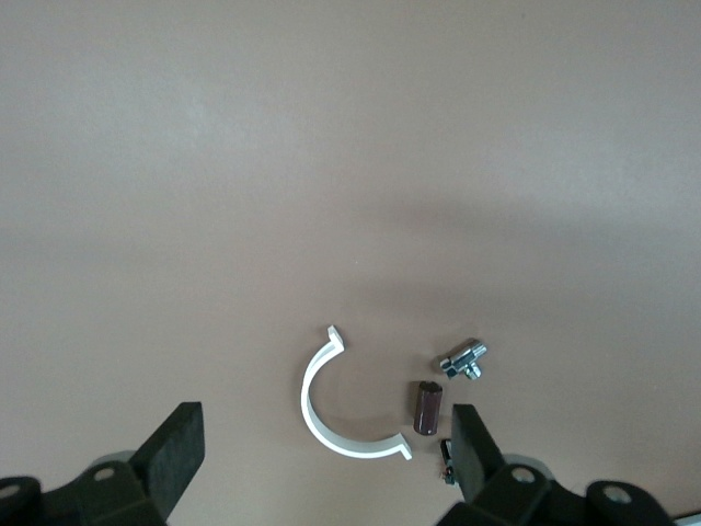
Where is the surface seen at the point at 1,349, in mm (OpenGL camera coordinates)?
(-425, -98, -508)

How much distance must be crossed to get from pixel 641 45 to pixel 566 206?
18.5 centimetres

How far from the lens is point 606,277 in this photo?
0.52m

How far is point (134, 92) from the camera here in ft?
1.47

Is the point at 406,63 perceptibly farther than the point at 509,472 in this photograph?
Yes

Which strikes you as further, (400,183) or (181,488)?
(400,183)

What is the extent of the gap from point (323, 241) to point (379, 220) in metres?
0.07

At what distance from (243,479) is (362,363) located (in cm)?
22.8

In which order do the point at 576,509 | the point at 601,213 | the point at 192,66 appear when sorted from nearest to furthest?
the point at 576,509 < the point at 192,66 < the point at 601,213

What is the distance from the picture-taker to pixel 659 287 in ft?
1.72

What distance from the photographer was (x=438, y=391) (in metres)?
0.52

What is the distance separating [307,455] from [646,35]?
63.3cm

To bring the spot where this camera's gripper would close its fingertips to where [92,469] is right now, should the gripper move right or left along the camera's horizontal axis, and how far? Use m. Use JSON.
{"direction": "left", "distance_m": 0.061}

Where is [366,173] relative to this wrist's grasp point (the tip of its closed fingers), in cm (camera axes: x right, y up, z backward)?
(2.4, 16.8, -31.3)

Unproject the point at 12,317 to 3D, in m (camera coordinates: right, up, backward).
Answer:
(-0.405, -0.059, -0.499)

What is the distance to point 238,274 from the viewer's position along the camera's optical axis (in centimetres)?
49.8

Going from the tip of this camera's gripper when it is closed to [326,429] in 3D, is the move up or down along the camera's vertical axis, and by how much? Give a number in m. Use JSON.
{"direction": "down", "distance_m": 0.145}

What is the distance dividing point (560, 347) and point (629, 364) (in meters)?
0.10

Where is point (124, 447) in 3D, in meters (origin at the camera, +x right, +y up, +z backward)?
(-0.297, -0.233, -0.544)

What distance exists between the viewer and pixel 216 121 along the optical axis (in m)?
0.46

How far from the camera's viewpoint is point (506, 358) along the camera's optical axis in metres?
0.54

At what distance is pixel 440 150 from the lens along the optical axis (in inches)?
18.68

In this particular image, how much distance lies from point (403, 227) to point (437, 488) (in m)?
0.36

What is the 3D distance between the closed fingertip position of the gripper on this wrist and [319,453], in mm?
434

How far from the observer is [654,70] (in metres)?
0.46

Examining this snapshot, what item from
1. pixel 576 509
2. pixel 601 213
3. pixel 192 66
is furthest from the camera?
pixel 601 213

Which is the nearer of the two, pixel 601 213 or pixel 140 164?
pixel 140 164
